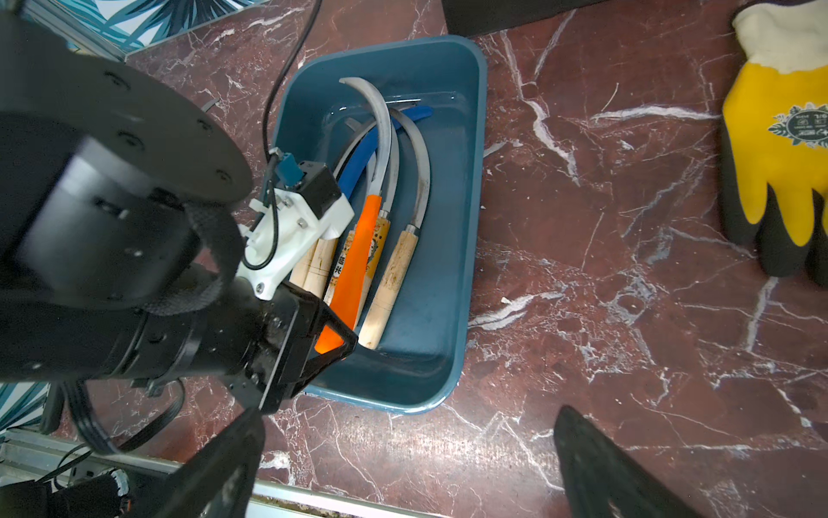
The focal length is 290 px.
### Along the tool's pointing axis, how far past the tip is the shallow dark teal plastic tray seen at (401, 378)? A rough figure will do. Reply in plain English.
The along-axis distance from the fingertips to the shallow dark teal plastic tray seen at (401, 378) works out to 6 inches.

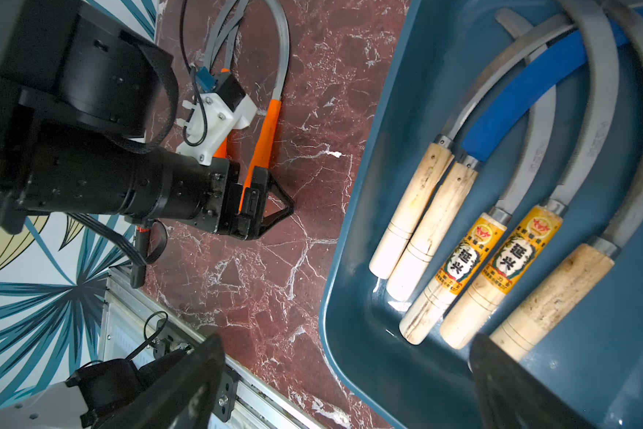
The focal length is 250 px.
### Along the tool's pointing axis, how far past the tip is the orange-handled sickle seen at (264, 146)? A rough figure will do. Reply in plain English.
The along-axis distance from the fingertips to the orange-handled sickle seen at (264, 146) works out to 10 inches.

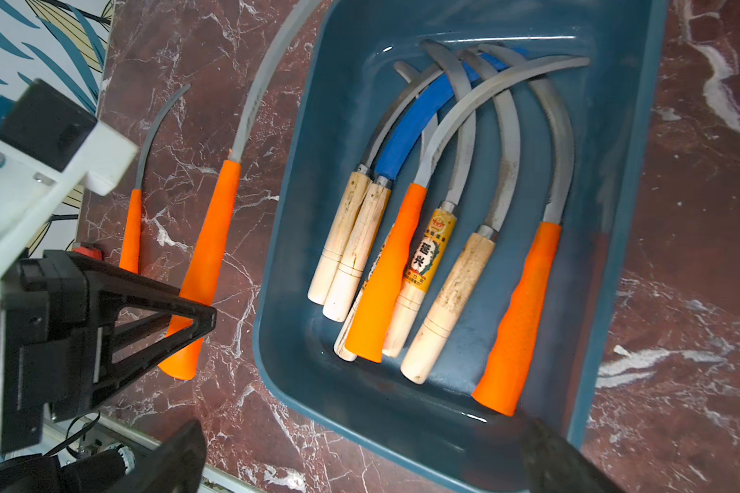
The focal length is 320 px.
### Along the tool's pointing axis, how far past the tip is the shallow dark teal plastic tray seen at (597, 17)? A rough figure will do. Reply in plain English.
The along-axis distance from the fingertips to the shallow dark teal plastic tray seen at (597, 17) works out to 9 inches.

